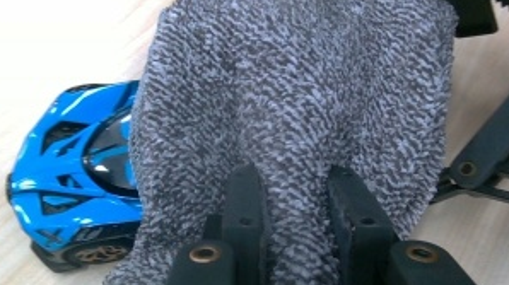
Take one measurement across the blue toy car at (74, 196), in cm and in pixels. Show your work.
True size ≈ 6.8 cm
Edges: (71, 89), (76, 267)
Size in the image = √((76 - 71)² + (267 - 89)²) = 178 px
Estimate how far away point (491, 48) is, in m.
0.20
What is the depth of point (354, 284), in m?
0.08
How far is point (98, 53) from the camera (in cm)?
18.7
